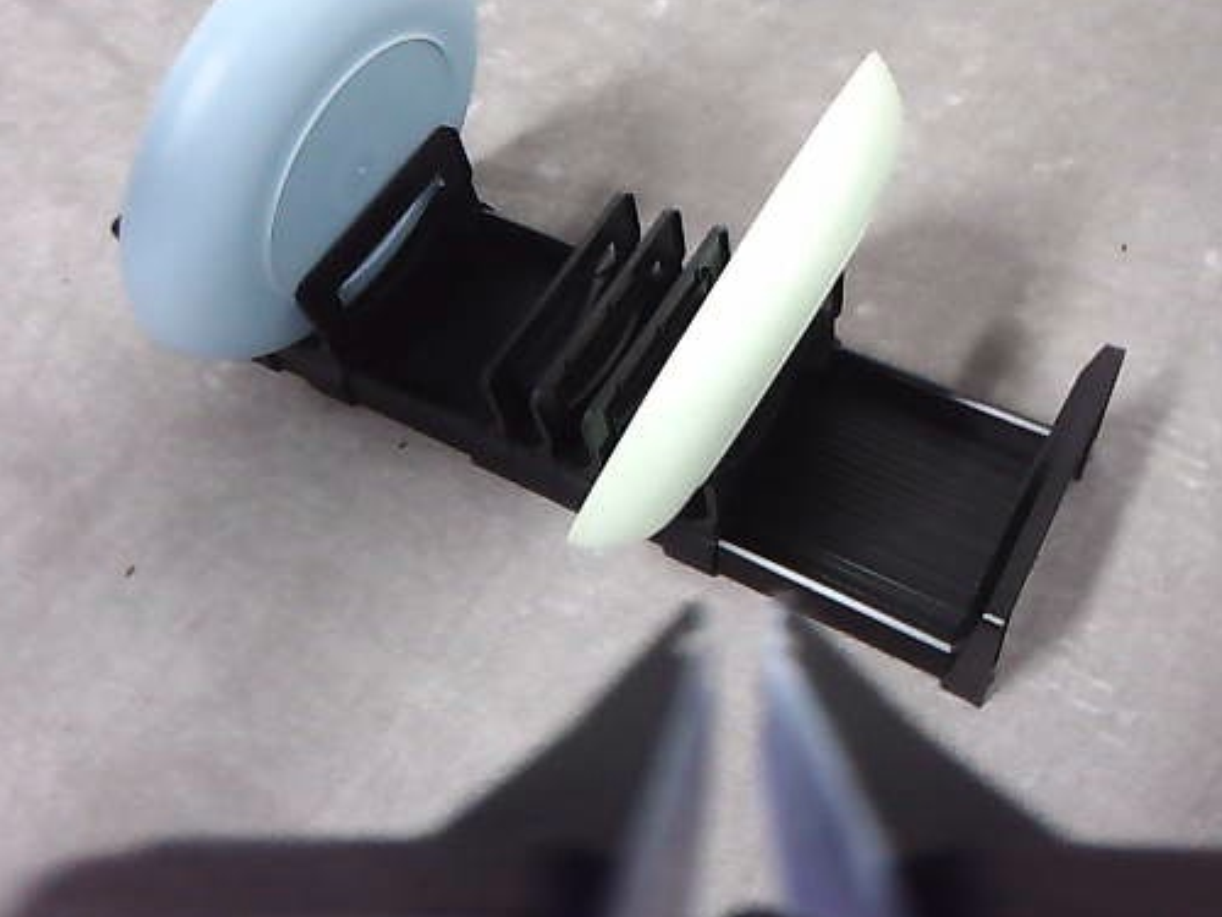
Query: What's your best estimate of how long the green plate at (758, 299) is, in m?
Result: ~0.169 m.
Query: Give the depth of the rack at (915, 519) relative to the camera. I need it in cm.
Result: ~44.7 cm.
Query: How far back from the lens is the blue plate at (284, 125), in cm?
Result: ~36.8 cm.
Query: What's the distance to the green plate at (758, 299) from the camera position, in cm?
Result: ~29.3 cm.
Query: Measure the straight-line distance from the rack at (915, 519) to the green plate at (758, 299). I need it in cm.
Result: ~18.3 cm.
